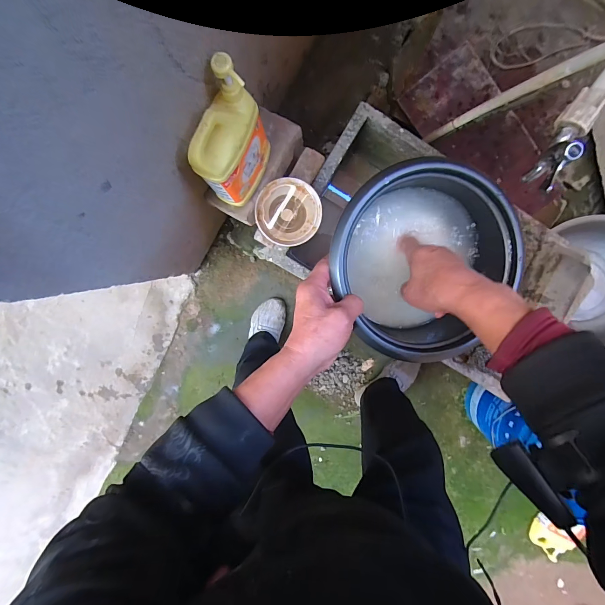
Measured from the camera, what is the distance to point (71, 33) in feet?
0.803

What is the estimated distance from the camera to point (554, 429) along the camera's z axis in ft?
0.859

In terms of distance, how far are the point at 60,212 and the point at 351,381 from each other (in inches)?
36.63

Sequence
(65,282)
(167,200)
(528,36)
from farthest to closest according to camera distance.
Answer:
(528,36), (167,200), (65,282)

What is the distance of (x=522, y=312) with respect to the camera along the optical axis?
29.8cm

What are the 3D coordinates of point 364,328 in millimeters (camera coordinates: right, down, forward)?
(73, 30, 384)

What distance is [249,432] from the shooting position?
12.01 inches

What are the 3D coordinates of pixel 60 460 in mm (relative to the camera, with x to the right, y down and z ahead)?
(-811, 530, 1095)

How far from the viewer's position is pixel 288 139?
66.1 cm

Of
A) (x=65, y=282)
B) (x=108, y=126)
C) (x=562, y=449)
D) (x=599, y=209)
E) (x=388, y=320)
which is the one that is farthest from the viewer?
(x=599, y=209)

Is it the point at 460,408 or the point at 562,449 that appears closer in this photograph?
the point at 562,449

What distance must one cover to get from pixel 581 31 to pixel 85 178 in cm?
116.5

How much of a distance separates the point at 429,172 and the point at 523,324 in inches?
7.64

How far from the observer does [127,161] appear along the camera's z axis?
1.272 feet

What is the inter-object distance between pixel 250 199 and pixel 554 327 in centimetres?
54.6

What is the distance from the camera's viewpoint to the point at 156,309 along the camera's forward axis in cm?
102.6

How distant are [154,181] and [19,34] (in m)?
0.258

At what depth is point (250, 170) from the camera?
1.898ft

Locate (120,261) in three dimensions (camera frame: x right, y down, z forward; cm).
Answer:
(-27.1, -6.1, 48.5)

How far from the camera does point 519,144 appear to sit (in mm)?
866

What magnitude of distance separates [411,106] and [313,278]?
75.3 cm

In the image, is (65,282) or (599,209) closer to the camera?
(65,282)

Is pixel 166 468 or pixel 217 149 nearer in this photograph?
pixel 166 468
